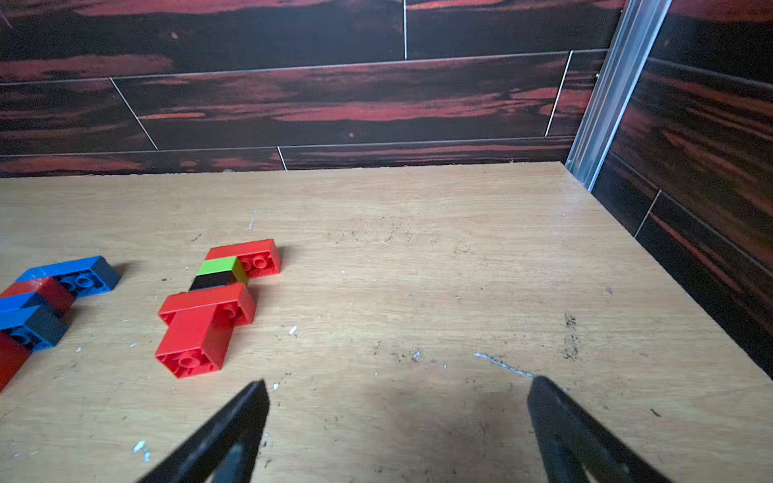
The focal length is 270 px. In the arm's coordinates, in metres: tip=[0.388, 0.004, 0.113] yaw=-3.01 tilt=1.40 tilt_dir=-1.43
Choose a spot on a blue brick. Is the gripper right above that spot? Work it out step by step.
Blue brick: pixel (87, 277)
Going straight down, the gripper lands: below the picture
Error right in the picture ≈ -0.311 m
Error up in the picture ≈ 0.146 m
Picture right, in the arm's axes = (cos(yaw), sin(yaw)) = (cos(-3.01), sin(-3.01)) = (-0.991, -0.131)
Picture up, in the arm's axes = (-sin(yaw), cos(yaw)) = (0.131, -0.991)
Move = error right · picture right + error up · picture up = -0.311 · (-0.991, -0.131) + 0.146 · (0.131, -0.991) = (0.327, -0.104) m
Goal = tip + move = (0.388, 0.004) + (0.327, -0.104) = (0.715, -0.100) m
Distance to move = √(0.327² + (-0.104)²) = 0.343 m
Lined up (within 0.02 m)? 0.343 ≥ 0.02, so no
